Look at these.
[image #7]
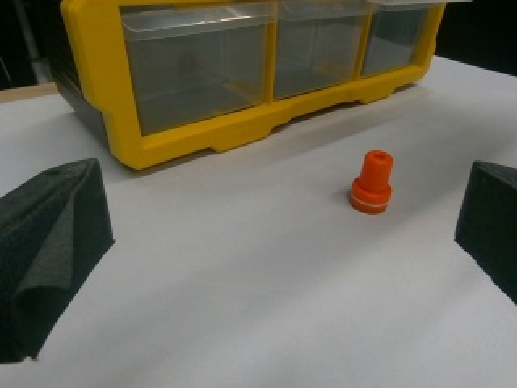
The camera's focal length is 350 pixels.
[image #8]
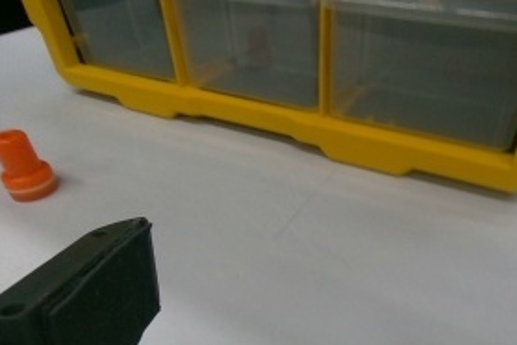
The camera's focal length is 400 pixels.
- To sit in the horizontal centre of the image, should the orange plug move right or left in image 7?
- Left
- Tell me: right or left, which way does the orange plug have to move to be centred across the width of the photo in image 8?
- Right
